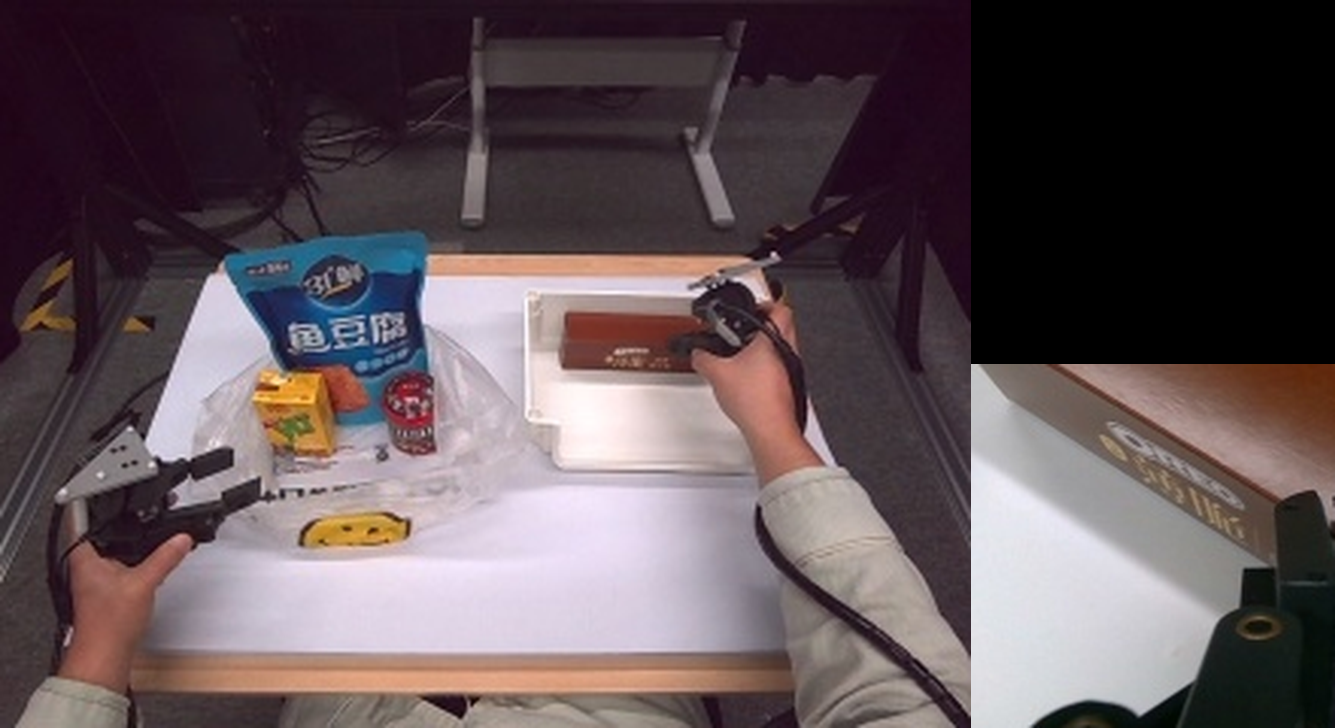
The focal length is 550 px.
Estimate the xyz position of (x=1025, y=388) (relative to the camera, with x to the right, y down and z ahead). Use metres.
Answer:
(-0.036, -0.047, 0.171)

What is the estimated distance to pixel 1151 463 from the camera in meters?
0.154

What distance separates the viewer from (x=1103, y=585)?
0.175 metres

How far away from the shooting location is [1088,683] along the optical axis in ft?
0.549

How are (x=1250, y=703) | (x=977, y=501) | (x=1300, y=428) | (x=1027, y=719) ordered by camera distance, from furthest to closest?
1. (x=977, y=501)
2. (x=1027, y=719)
3. (x=1300, y=428)
4. (x=1250, y=703)

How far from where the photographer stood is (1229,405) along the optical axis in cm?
12.3

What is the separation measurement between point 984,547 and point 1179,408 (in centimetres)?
8.9

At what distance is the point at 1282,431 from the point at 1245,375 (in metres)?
0.017

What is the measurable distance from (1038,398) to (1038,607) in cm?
6.2

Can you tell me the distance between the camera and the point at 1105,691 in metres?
0.166

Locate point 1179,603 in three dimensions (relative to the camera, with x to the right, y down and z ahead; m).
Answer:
(0.009, 0.017, 0.169)

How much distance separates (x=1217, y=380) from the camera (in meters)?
0.126

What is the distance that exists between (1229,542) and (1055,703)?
67 mm

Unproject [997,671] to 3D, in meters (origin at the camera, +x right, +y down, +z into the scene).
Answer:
(-0.042, 0.035, 0.174)

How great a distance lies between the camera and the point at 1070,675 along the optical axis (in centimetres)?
16.9

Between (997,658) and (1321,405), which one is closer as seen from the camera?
(1321,405)

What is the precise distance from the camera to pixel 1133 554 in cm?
17.6

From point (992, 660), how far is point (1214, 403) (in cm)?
10.1

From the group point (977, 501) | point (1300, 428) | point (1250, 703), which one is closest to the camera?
point (1250, 703)

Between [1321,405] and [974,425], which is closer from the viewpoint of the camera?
[1321,405]

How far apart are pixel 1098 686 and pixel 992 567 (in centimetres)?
5.0

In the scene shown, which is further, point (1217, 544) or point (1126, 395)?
point (1217, 544)

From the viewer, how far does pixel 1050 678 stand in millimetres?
170
